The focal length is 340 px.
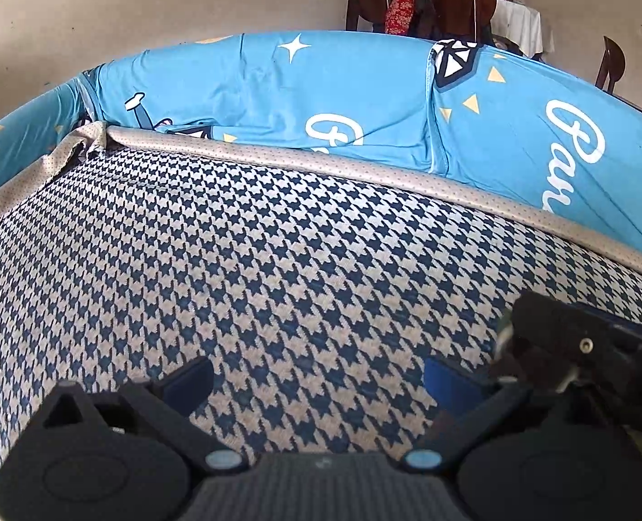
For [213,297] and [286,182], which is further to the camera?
[286,182]

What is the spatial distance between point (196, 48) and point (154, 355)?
0.821 ft

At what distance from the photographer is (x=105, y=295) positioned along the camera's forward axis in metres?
0.154

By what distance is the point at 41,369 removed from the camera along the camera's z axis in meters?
0.121

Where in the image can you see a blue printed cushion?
(339, 95)

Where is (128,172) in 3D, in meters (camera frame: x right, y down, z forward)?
(-0.159, -0.075, 0.241)

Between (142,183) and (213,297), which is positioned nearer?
(213,297)

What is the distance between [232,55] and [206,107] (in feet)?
0.162

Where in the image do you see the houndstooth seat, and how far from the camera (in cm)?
(271, 258), 16.9 cm

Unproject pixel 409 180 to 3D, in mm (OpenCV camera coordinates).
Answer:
(56, -51, 206)

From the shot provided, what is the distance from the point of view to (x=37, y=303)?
149mm

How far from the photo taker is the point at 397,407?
115 mm

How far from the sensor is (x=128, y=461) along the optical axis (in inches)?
2.08

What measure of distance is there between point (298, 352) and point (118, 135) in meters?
0.286

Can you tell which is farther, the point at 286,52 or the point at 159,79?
the point at 159,79

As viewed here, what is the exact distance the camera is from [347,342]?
0.446 ft

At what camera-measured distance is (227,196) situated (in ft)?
0.679

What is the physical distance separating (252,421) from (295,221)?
111mm

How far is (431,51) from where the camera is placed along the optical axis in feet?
0.588
